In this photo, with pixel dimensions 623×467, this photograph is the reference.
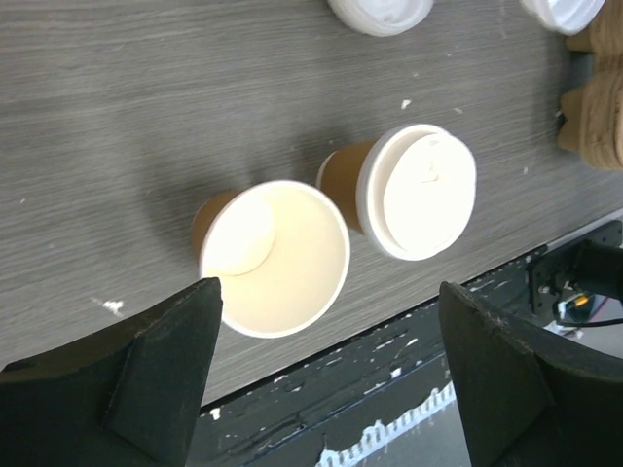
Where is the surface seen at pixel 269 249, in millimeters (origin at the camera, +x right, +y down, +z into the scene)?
(-31, 12, 319)

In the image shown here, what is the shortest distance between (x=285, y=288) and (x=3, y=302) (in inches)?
6.55

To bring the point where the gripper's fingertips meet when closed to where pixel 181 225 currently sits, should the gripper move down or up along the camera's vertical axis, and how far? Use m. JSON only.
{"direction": "up", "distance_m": 0.024}

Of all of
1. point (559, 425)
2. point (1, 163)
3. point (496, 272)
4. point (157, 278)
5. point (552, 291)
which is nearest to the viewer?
point (559, 425)

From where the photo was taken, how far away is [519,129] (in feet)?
1.438

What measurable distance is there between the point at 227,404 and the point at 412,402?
0.197 metres

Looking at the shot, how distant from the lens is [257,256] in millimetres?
316

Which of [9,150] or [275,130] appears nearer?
[9,150]

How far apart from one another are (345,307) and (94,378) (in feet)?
1.013

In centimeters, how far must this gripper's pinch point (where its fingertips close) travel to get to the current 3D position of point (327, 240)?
11.2

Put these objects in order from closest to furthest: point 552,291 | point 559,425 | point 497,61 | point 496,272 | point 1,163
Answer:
point 559,425, point 1,163, point 497,61, point 496,272, point 552,291

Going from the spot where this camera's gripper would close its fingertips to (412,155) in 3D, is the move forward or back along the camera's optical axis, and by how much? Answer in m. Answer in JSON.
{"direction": "forward", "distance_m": 0.100}

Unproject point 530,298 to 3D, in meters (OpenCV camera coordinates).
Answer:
(0.265, 0.079, 0.493)

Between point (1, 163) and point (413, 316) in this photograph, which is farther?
point (413, 316)

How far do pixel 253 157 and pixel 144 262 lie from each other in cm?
10.5

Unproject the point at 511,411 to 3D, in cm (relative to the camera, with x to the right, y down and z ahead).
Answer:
(4.2, 3.7, 8.5)

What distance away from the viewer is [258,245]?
315 mm

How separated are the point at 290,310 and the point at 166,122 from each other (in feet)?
0.482

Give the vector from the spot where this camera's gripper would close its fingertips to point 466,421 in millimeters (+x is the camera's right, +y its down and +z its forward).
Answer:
(37, 34, -34)

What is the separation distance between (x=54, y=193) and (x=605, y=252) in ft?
1.835

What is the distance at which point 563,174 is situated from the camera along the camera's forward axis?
0.488 metres

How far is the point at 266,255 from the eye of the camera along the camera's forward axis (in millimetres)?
319

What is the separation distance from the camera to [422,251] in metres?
0.269

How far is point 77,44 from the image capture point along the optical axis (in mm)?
251

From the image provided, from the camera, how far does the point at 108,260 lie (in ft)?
0.912

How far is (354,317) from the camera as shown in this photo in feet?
1.239
